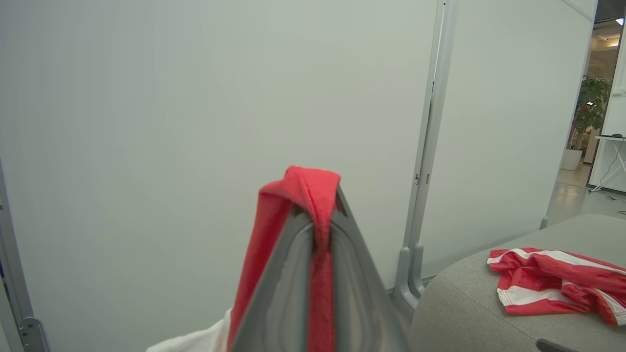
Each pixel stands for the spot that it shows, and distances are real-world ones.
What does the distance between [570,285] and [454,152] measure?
49.8 centimetres

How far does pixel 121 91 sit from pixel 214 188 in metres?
0.247

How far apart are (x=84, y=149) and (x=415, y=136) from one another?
796 millimetres

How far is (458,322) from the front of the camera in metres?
0.460

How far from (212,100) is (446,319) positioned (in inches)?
25.76

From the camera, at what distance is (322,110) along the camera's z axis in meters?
0.585

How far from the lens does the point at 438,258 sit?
3.017 ft

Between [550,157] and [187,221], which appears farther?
[550,157]

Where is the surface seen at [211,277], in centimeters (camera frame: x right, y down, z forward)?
(-24.1, 25.9, 56.1)

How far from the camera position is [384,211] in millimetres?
747

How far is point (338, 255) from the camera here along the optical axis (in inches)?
2.63

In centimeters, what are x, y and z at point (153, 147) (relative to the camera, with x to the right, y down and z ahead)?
(-30.6, -4.1, 45.2)

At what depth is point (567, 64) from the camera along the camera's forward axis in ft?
3.231

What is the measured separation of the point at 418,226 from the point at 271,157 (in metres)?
0.582

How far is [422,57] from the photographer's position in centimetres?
67.8

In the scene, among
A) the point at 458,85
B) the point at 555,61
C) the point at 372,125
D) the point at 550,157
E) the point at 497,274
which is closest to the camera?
the point at 497,274

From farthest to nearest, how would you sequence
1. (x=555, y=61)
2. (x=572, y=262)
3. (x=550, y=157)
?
1. (x=550, y=157)
2. (x=555, y=61)
3. (x=572, y=262)

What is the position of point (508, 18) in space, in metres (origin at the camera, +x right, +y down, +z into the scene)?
(0.664, -0.511, 0.773)

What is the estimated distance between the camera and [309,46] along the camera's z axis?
0.529 m

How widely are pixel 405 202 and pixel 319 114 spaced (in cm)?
42.4

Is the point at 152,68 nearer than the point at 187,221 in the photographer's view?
Yes

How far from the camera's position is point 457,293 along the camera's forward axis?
1.611 ft
